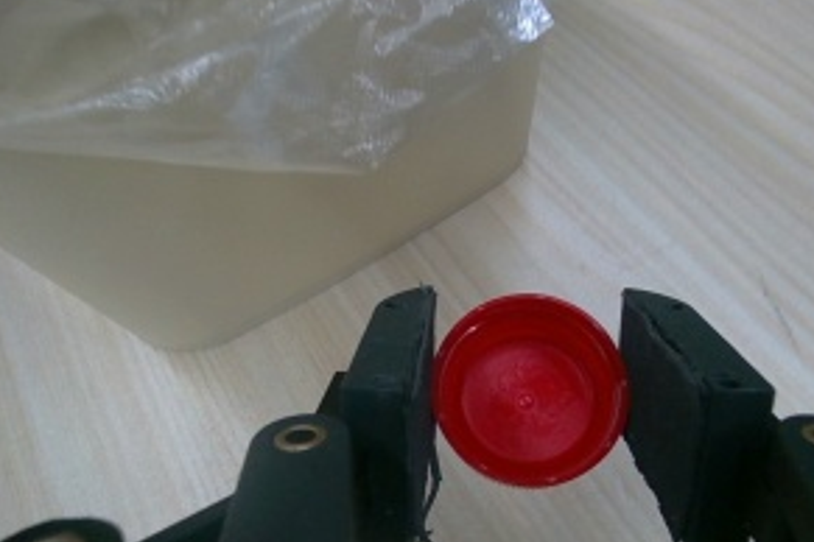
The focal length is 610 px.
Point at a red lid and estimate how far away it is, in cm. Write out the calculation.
Location: (530, 378)
Edges: (531, 294), (531, 484)
Apparent size = 484 − 294 = 190 px
Real size ≈ 2.8 cm
Depth = focal length × real size / apparent size = 610 × 2.8 / 190 = 9.0 cm
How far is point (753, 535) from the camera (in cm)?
7.5
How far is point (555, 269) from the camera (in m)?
0.181
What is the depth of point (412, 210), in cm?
17.4
